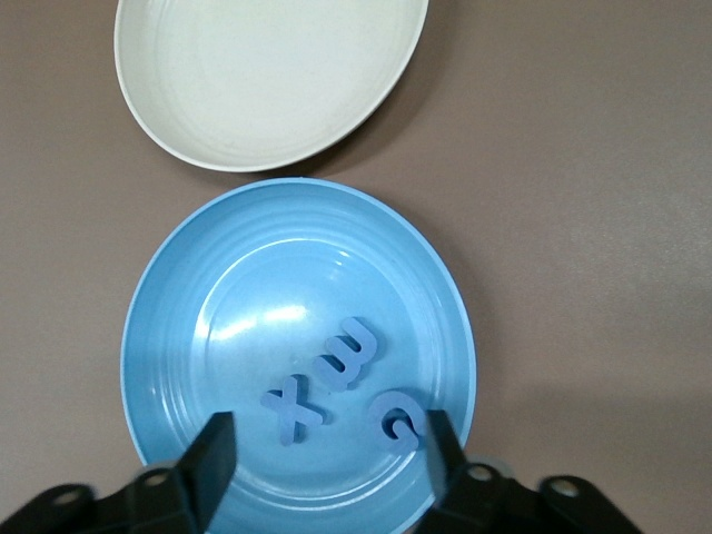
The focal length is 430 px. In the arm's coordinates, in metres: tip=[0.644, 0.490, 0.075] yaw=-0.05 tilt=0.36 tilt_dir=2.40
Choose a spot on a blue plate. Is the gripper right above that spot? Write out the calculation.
Blue plate: at (258, 280)
Spot straight below the gripper: (372, 393)
Gap right in the picture ≈ -0.067 m
Gap up in the picture ≈ 0.063 m
Picture right, in the arm's axes = (cos(yaw), sin(yaw)) = (cos(-0.05), sin(-0.05)) = (0.999, -0.050)
Picture up, in the arm's axes = (-sin(yaw), cos(yaw)) = (0.050, 0.999)
Move = gap right · picture right + gap up · picture up = -0.067 · (0.999, -0.050) + 0.063 · (0.050, 0.999) = (-0.064, 0.066) m
New position = tip + move = (0.644, 0.490) + (-0.064, 0.066) = (0.580, 0.556) m
Distance to move = √((-0.064)² + 0.066²) = 0.092 m
Lined up (within 0.02 m)? 0.092 ≥ 0.02, so no
